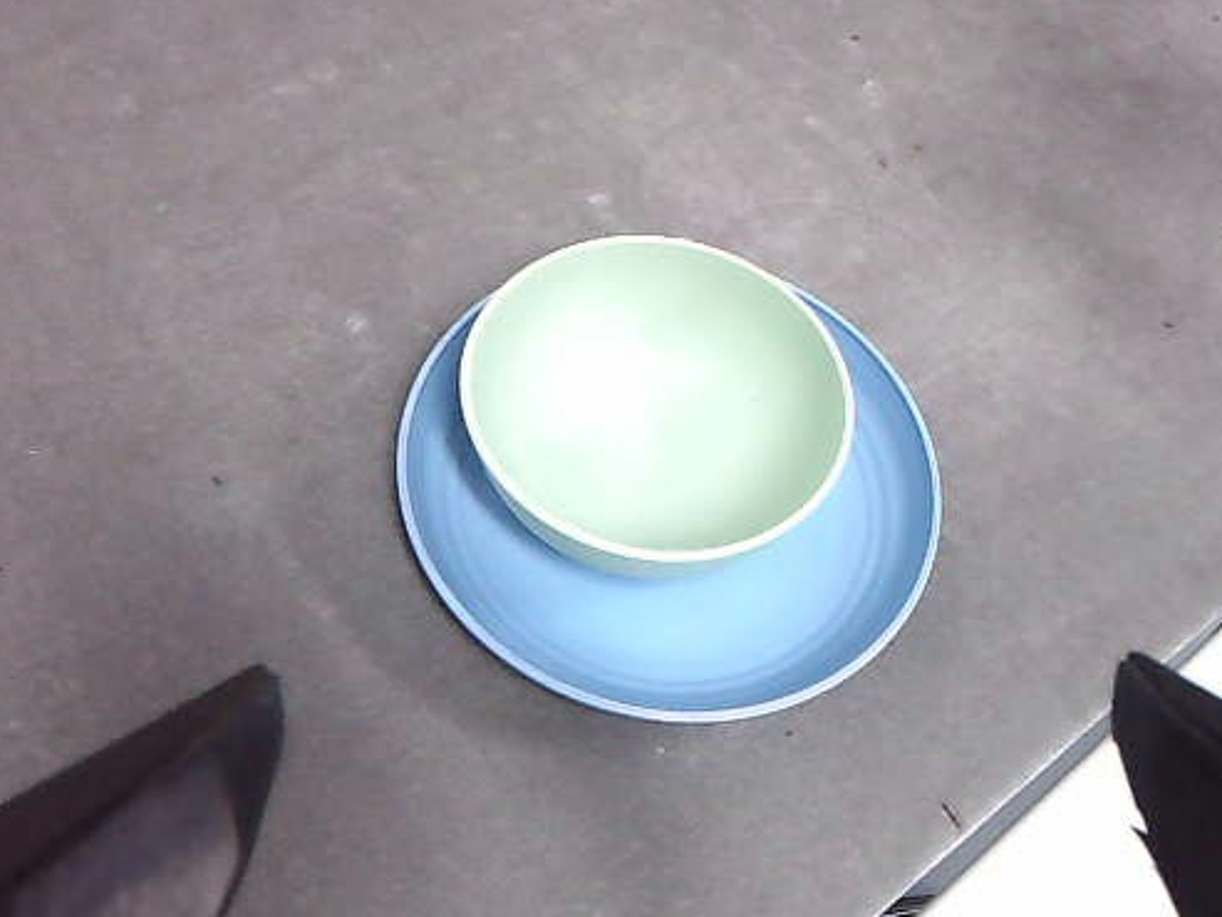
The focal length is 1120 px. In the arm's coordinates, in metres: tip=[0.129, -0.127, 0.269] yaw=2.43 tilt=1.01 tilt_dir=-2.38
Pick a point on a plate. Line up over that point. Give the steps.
Plate: pixel (858, 573)
Where the gripper would land: below the image
Gap right in the image ≈ 0.093 m
Gap up in the image ≈ 0.153 m
Image right, in the arm's axes = (cos(yaw), sin(yaw)) = (cos(2.43), sin(2.43)) = (-0.757, 0.653)
Image up, in the arm's axes = (-sin(yaw), cos(yaw)) = (-0.653, -0.757)
Move = gap right × image right + gap up × image up = 0.093 × (-0.757, 0.653) + 0.153 × (-0.653, -0.757) = (-0.170, -0.055) m
Goal = tip + move = (0.129, -0.127) + (-0.170, -0.055) = (-0.041, -0.182) m
Length of the move = √((-0.170)² + (-0.055)²) = 0.179 m
Already lined up (within 0.02 m)? 0.179 ≥ 0.02, so no
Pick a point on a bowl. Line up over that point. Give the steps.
Bowl: pixel (655, 397)
Where the gripper would land: below the image
Gap right in the image ≈ 0.016 m
Gap up in the image ≈ 0.225 m
Image right, in the arm's axes = (cos(yaw), sin(yaw)) = (cos(2.43), sin(2.43)) = (-0.757, 0.653)
Image up, in the arm's axes = (-sin(yaw), cos(yaw)) = (-0.653, -0.757)
Move = gap right × image right + gap up × image up = 0.016 × (-0.757, 0.653) + 0.225 × (-0.653, -0.757) = (-0.159, -0.160) m
Goal = tip + move = (0.129, -0.127) + (-0.159, -0.160) = (-0.030, -0.287) m
Length of the move = √((-0.159)² + (-0.160)²) = 0.226 m
Already lined up (within 0.02 m)? 0.226 ≥ 0.02, so no
